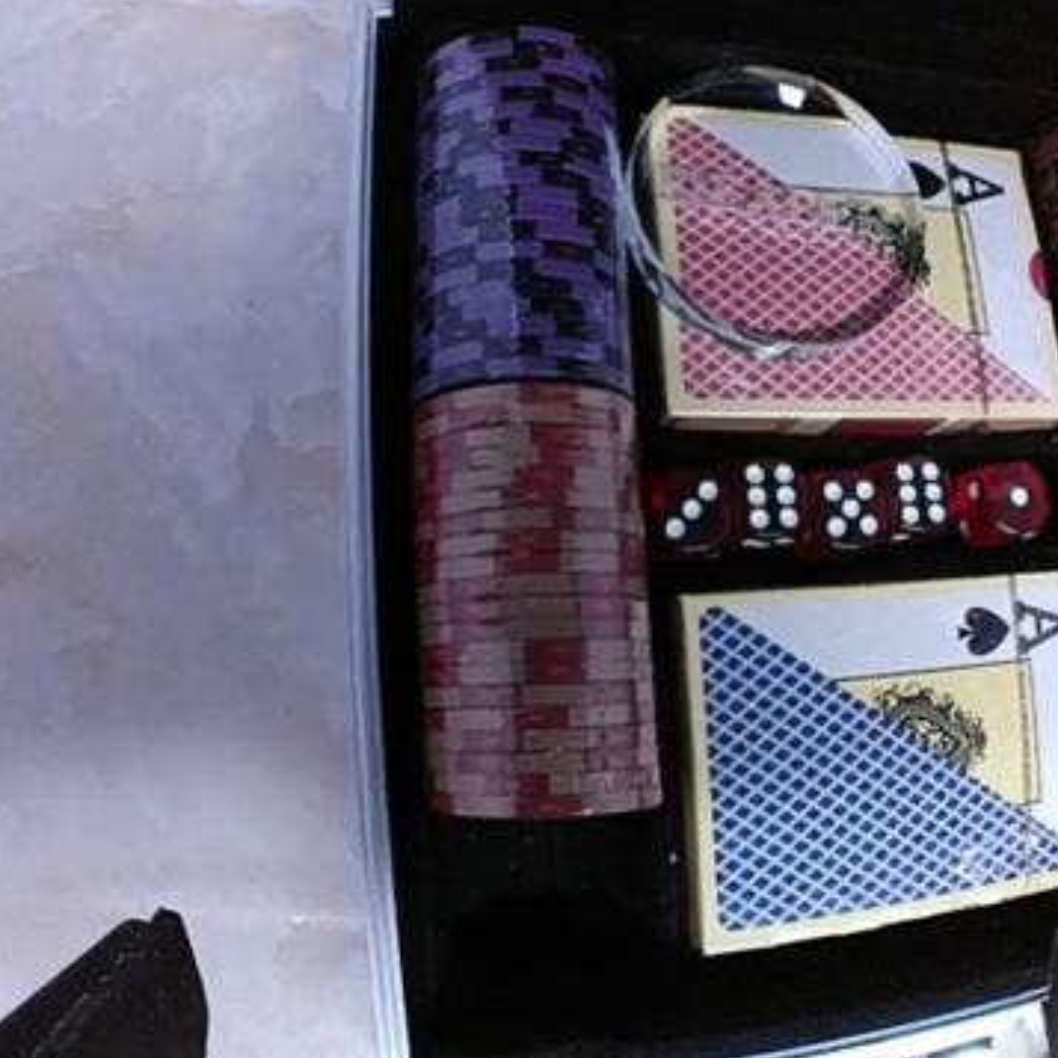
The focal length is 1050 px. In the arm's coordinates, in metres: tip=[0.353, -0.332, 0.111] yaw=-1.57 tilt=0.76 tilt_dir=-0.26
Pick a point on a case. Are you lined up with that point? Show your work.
Case: at (534, 988)
Spot straight below the gripper: (506, 881)
Gap right in the image: about 0.004 m
Gap up in the image: about -0.018 m
Image right, in the arm's axes = (cos(yaw), sin(yaw)) = (cos(-1.57), sin(-1.57)) = (0.001, -1.000)
Image up, in the arm's axes = (-sin(yaw), cos(yaw)) = (1.000, 0.001)
Move = gap right * image right + gap up * image up = 0.004 * (0.001, -1.000) + (-0.018) * (1.000, 0.001) = (-0.018, -0.004) m
Goal = tip + move = (0.353, -0.332) + (-0.018, -0.004) = (0.335, -0.336) m
Distance to move = sqrt((-0.018)^2 + (-0.004)^2) = 0.018 m
Lined up (within 0.02 m)? 0.018 < 0.02, so yes
